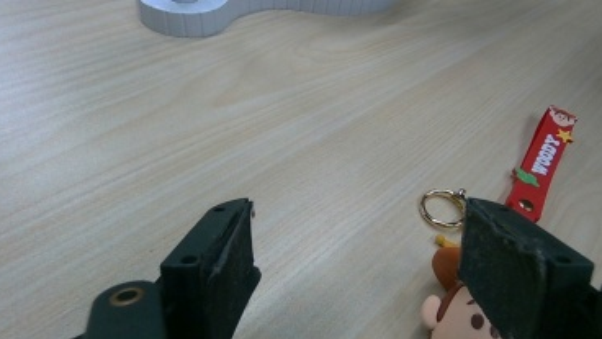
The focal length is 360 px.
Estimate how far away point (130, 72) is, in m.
0.192
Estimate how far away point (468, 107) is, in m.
0.230
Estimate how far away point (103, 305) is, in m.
0.062
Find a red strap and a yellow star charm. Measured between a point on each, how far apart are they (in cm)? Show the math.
Red strap: pixel (532, 176), depth ≈ 18.5 cm
Yellow star charm: pixel (563, 135), depth ≈ 20.4 cm
Offset across the image ≈ 3.8 cm
Depth offset = 20.4 - 18.5 = 1.9 cm
Total distance = sqrt(offset across the image^2 + depth offset^2) = sqrt(3.8^2 + 1.9^2) = 4.2 cm
